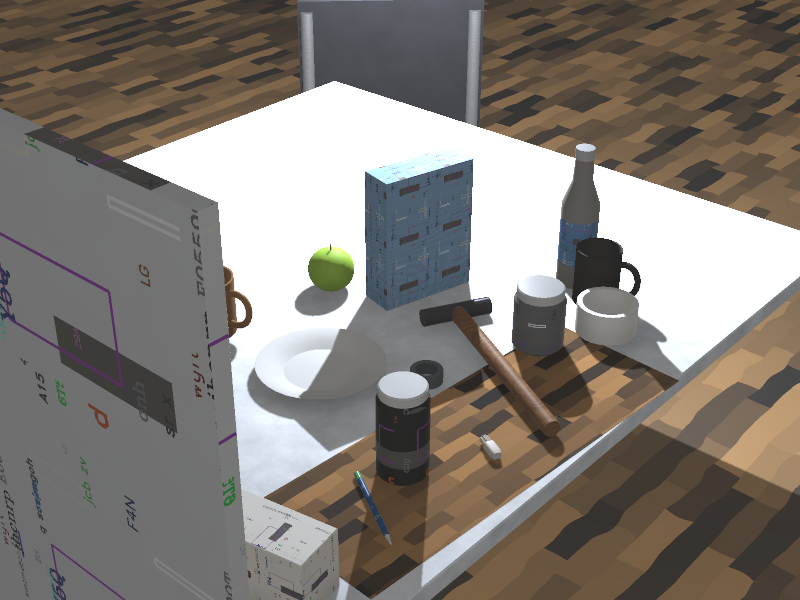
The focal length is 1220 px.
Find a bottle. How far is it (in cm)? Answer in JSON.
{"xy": [577, 213], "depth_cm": 187.8}
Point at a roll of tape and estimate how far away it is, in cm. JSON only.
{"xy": [431, 370], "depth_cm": 172.9}
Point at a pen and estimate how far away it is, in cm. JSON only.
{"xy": [372, 506], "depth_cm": 147.2}
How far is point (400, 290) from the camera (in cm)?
188.2
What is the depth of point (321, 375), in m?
1.72
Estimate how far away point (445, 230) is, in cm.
188.5
